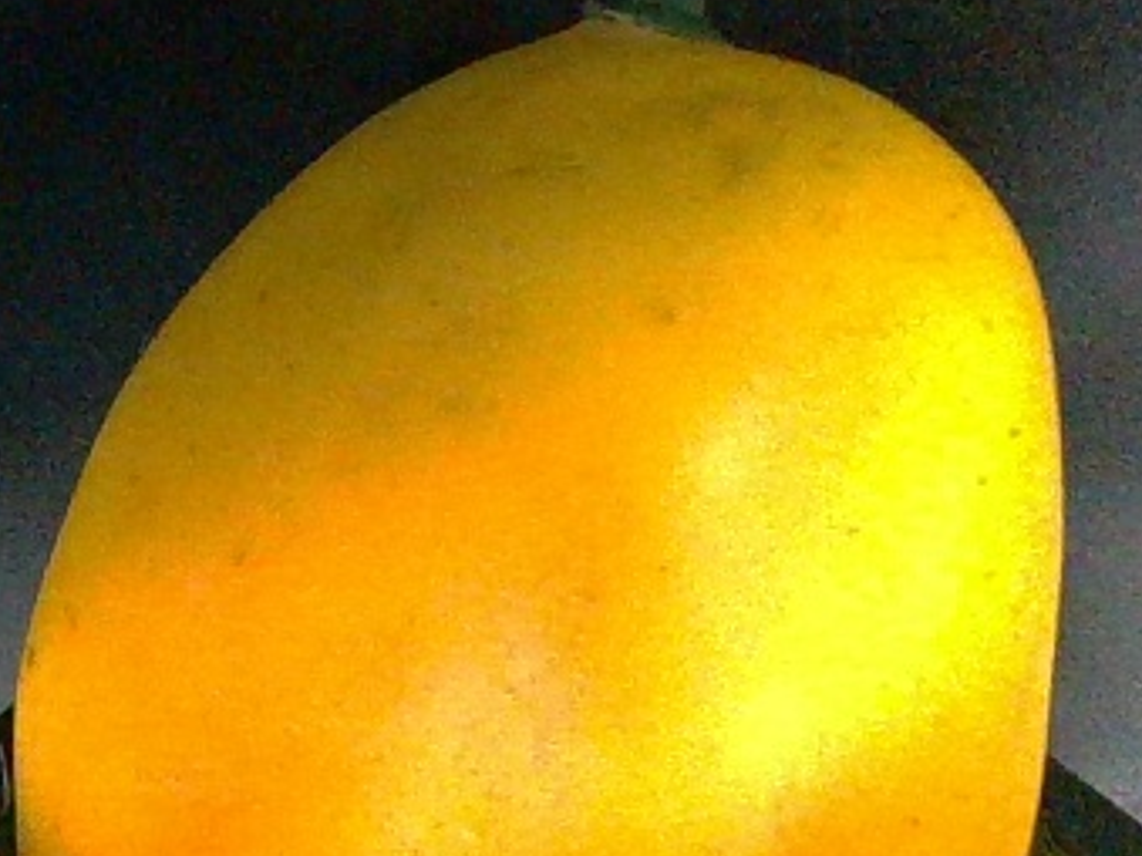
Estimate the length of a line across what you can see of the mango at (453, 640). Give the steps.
Physical span ≈ 5.6 cm
Opposite edges: (50, 555), (1046, 765)
Span in pixels = √((1046 − 50)² + (765 − 555)²) = 1018 px
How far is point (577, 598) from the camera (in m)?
0.064
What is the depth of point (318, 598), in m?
0.066
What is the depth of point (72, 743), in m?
0.073
